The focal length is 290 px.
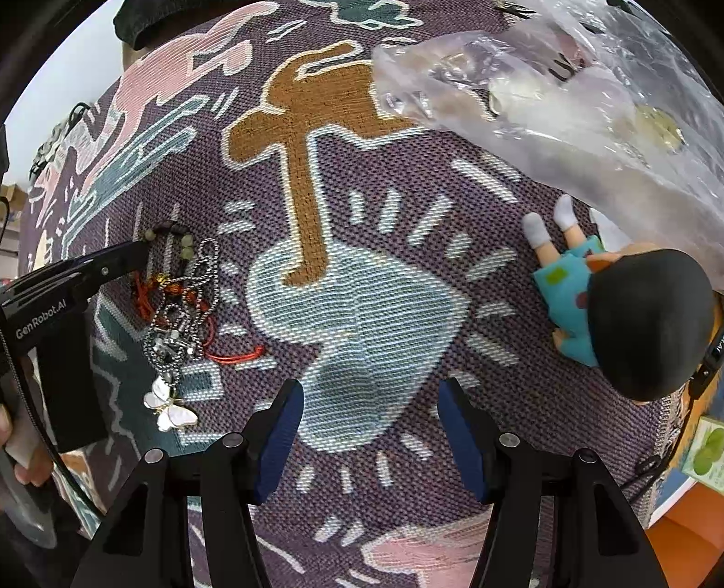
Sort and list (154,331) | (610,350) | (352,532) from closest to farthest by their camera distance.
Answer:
(610,350), (352,532), (154,331)

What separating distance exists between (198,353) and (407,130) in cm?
17.9

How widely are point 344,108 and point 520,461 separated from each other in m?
0.195

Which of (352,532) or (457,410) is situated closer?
(457,410)

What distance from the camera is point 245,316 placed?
5.71 inches

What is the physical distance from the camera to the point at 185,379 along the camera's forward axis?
145 millimetres

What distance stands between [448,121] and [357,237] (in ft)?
0.240

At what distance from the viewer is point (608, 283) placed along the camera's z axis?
7.3cm

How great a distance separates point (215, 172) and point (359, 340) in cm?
14.2

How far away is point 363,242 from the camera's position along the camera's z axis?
0.465ft

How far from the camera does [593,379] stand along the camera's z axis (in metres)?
0.119

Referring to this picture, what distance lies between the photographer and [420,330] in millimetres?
135

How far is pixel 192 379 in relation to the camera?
0.475 ft

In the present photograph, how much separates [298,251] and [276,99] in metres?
0.119

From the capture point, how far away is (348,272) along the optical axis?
0.463ft

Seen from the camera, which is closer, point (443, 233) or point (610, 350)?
point (610, 350)

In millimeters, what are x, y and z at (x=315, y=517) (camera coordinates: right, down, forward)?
(-27, 124, 122)

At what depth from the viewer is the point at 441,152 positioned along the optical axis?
0.471ft

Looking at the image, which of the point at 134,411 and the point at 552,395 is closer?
the point at 552,395

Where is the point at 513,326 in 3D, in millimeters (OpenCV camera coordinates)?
(77, 16, 130)

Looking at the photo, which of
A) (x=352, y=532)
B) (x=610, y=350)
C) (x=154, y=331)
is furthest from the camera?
(x=154, y=331)

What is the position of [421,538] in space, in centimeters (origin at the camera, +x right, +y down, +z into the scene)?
(3.3, 13.9, 11.5)

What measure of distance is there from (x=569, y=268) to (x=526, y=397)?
0.070 metres
